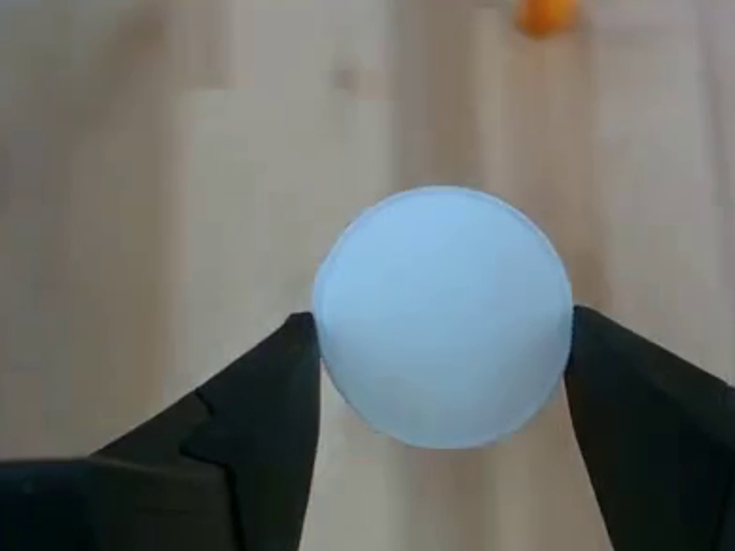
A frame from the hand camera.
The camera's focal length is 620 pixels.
Input: To pick up the white cap at <440, 294>, how wide is it across?
Output: 4.3 cm
Input: Estimate the camera's range to the white cap at <440, 294>.
Output: 10.2 cm
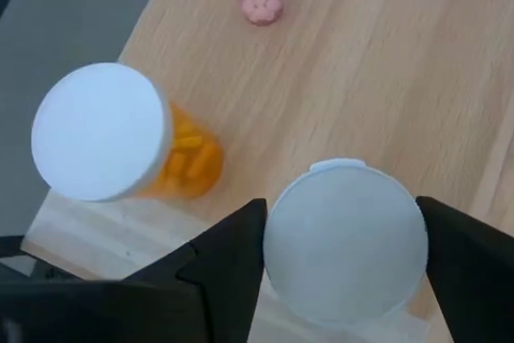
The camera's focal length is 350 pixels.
Input: Estimate the camera's range to the white cap at <102, 129>.
Output: 11.1 cm
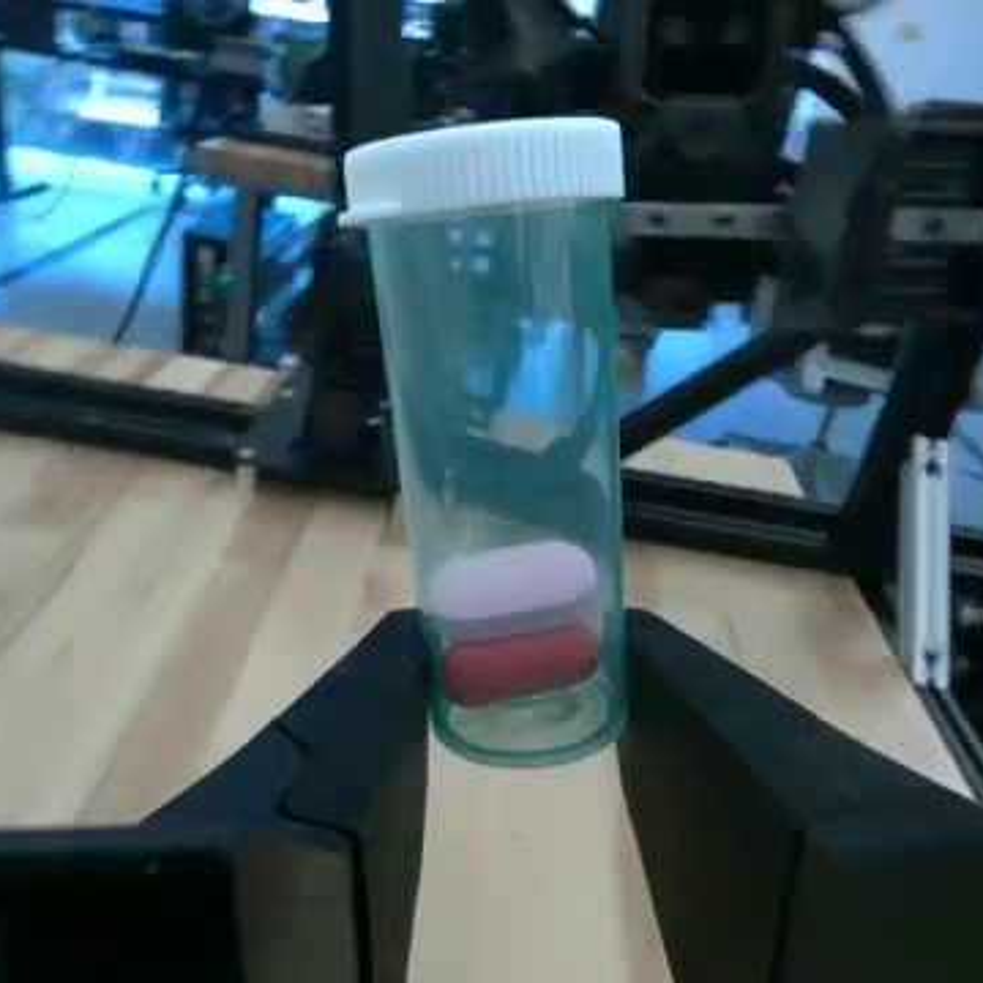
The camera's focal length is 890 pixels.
Input: Estimate the camera's range to the white cap.
Output: 8.0 cm
